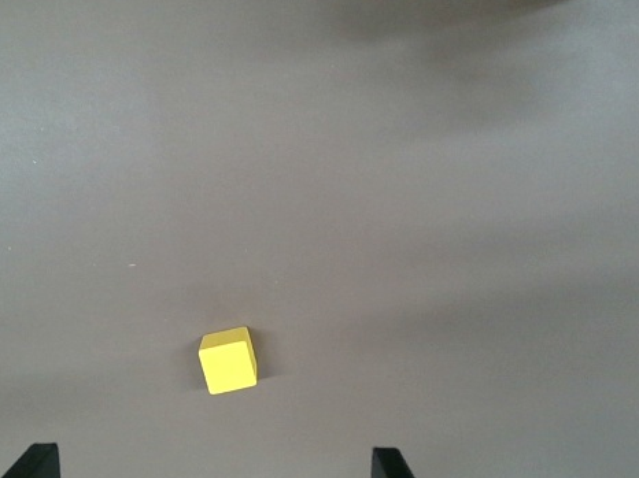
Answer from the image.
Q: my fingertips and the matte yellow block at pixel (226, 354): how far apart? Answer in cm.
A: ~36.5cm
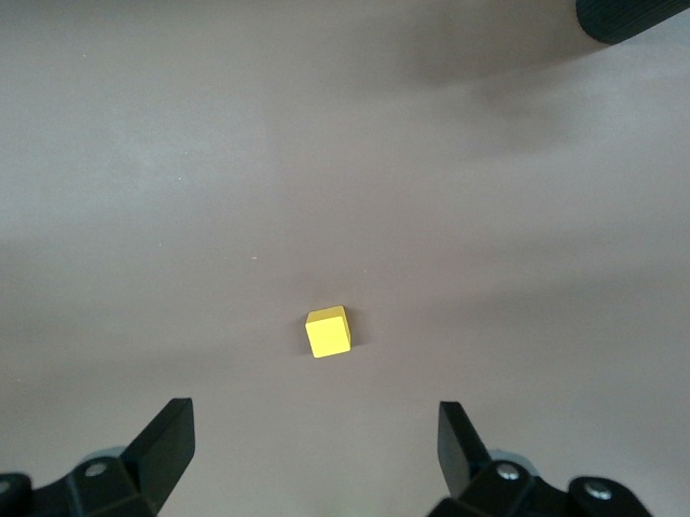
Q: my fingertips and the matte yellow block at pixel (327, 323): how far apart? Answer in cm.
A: ~37.3cm
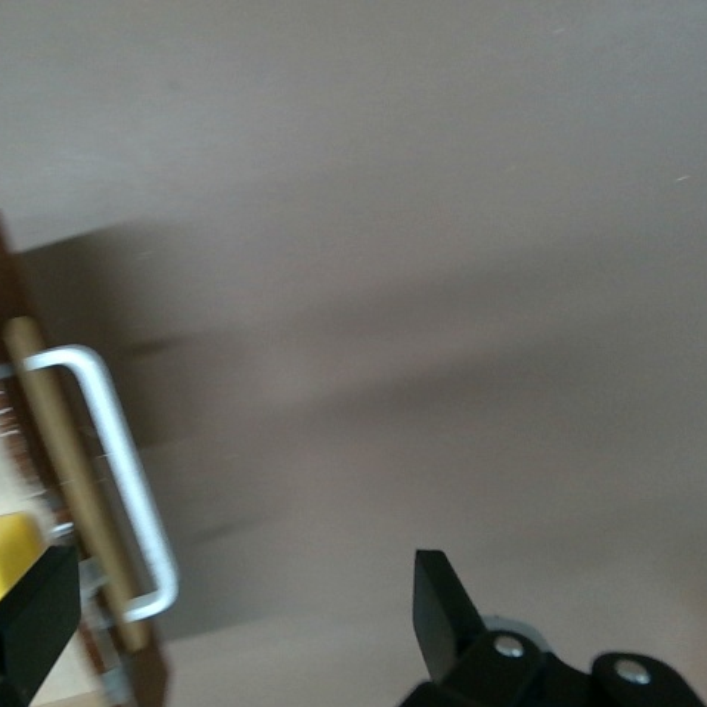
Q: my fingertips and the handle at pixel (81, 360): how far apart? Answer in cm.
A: ~17.5cm
